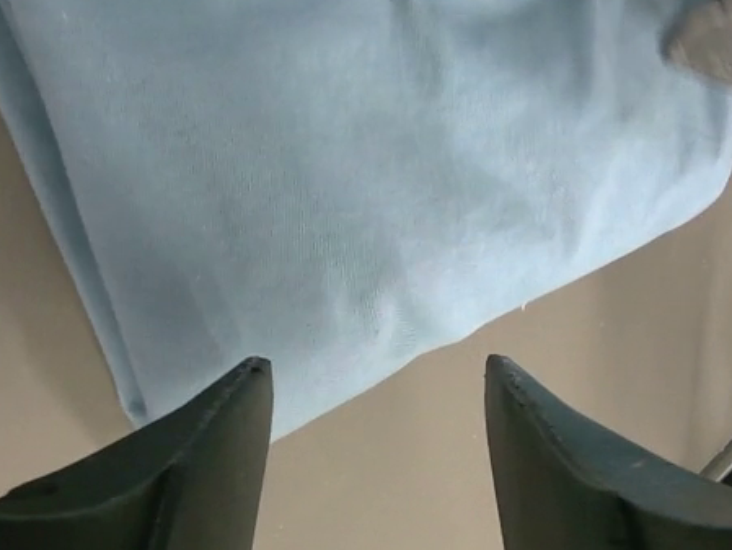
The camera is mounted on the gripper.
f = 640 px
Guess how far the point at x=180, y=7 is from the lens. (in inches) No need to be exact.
About 5 in from the camera.
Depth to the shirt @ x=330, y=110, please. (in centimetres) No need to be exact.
Maybe 16 cm.
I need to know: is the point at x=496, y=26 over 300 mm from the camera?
no
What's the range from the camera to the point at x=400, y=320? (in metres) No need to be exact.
The point at x=400, y=320 sits about 0.18 m away.
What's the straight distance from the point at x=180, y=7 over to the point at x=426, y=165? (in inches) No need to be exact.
Just about 3 in.
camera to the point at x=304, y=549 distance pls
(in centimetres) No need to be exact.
26 cm, roughly.
